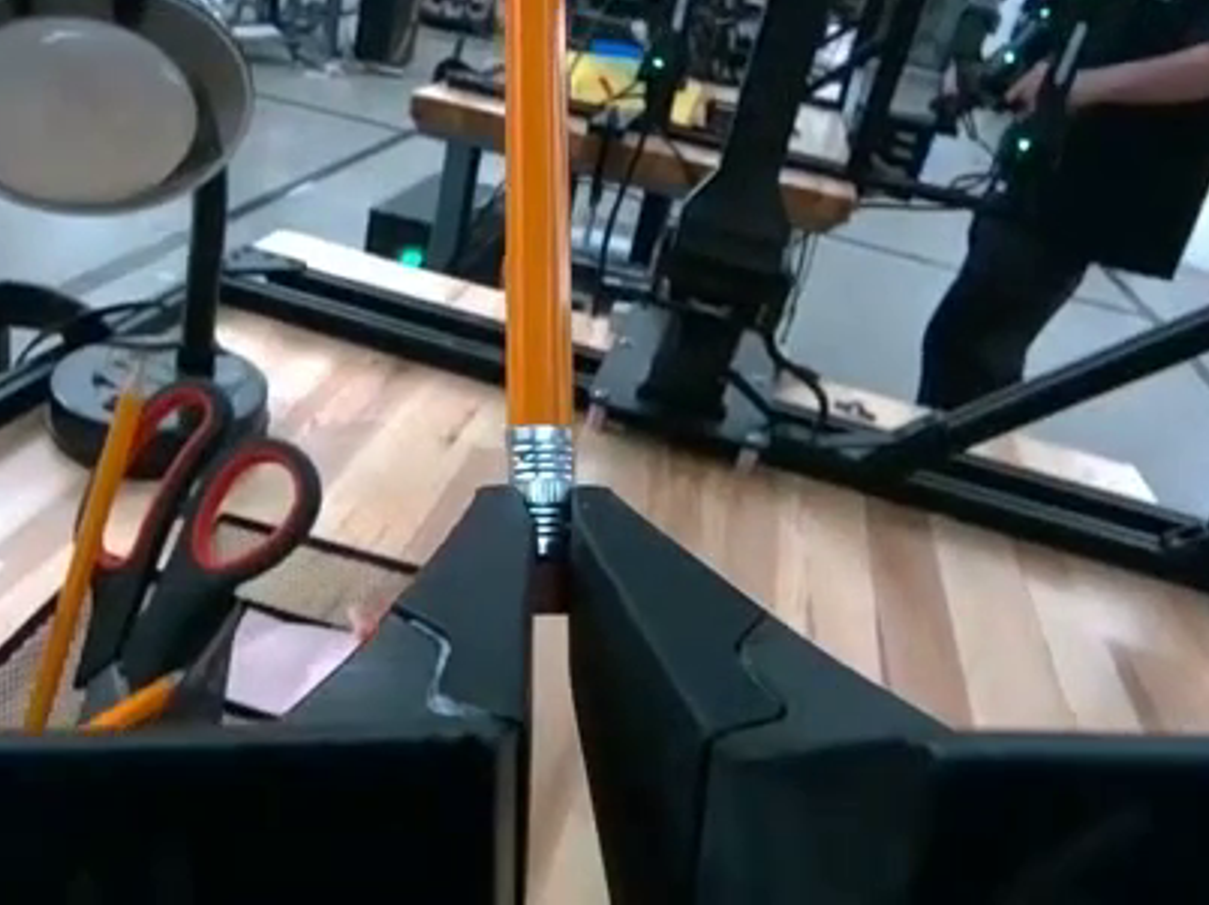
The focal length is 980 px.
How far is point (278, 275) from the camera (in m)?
0.79
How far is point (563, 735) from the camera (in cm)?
42.5
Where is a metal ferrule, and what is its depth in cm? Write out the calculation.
Position in the image: (539, 443)
Edges: (541, 428), (541, 554)
Span in the image = 554 - 428 = 126 px
Real span ≈ 1.4 cm
Distance from the camera = focal length · real span / span in the image = 980 · 1.4 / 126 = 10.9 cm
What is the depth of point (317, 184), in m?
3.82
